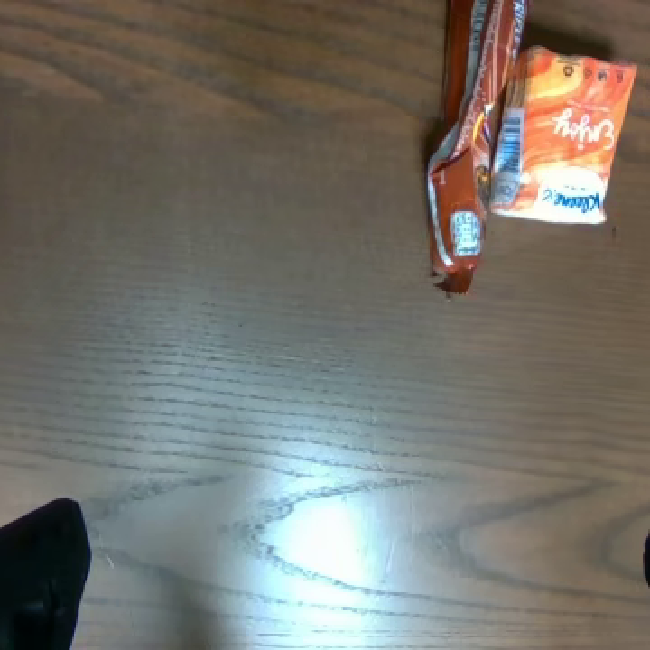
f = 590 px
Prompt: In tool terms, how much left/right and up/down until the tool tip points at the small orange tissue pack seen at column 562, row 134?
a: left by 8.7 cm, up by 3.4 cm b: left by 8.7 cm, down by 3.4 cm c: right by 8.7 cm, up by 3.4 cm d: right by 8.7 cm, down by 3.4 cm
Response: c: right by 8.7 cm, up by 3.4 cm

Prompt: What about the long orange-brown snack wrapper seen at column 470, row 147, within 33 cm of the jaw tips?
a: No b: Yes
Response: b: Yes

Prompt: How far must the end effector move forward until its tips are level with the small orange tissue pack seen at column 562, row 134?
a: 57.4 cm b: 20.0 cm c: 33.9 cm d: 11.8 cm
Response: b: 20.0 cm

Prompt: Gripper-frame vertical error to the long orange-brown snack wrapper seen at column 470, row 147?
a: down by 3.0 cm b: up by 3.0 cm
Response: b: up by 3.0 cm

